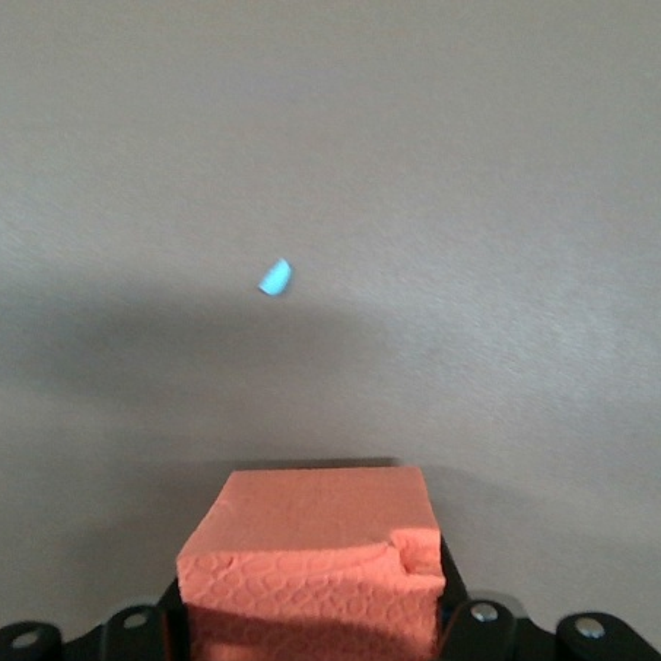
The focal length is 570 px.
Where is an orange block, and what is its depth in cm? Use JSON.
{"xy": [310, 568], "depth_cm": 11.4}
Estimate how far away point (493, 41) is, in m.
0.18
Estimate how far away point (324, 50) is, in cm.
18.3
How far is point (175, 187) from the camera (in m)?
0.18
